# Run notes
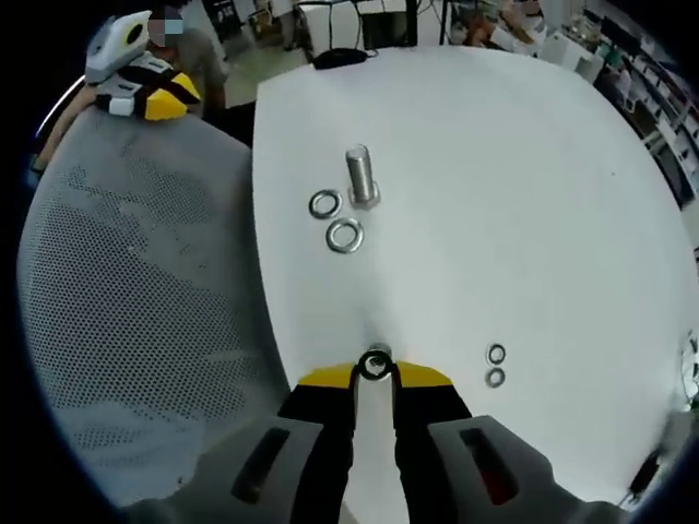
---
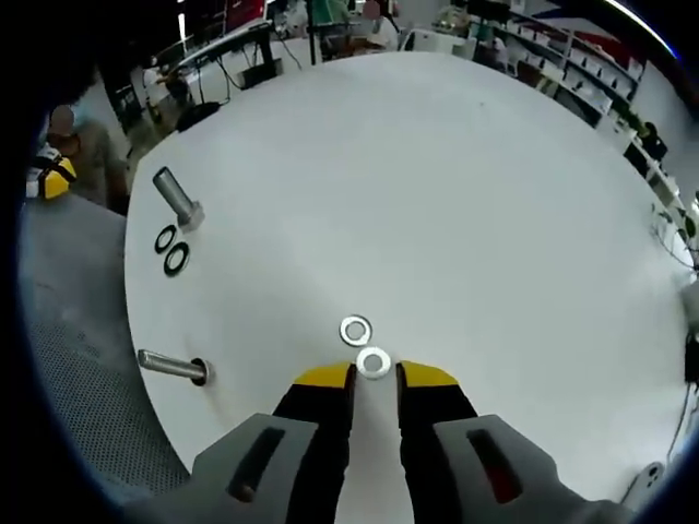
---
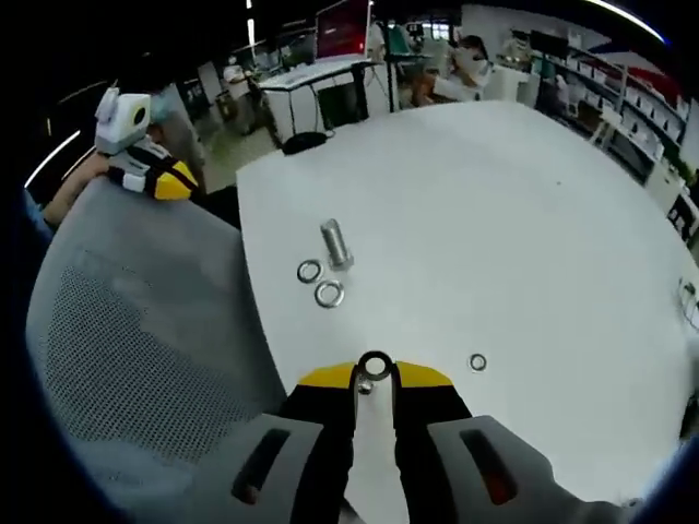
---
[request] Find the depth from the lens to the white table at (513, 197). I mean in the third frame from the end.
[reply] ~8.7 inches
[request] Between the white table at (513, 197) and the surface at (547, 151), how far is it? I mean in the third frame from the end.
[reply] ~5.7 inches
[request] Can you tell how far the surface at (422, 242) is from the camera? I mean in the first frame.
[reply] ~8.4 inches
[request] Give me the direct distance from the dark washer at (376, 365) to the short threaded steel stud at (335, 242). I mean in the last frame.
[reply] ~5.3 inches
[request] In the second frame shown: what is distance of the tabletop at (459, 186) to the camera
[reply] ~7.9 inches
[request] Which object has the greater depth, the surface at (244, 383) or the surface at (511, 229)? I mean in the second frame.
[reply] The surface at (511, 229)
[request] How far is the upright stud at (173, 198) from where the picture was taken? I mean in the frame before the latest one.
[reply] ~5.8 inches
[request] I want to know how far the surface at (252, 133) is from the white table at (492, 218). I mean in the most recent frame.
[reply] ~149.0 inches
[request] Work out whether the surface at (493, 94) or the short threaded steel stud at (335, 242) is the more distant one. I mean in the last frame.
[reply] The surface at (493, 94)
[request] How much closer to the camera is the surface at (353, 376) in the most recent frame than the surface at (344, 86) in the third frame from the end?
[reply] 8.8 inches
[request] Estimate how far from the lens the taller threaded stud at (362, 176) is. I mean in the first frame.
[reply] ~7.3 inches
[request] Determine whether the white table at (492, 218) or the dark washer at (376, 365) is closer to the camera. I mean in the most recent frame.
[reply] The dark washer
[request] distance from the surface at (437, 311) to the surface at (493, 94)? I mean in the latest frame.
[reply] ~138.2 inches
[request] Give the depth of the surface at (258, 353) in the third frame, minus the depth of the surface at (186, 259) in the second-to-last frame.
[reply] 3.1 inches
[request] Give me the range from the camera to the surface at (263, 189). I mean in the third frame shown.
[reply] ~16.7 inches
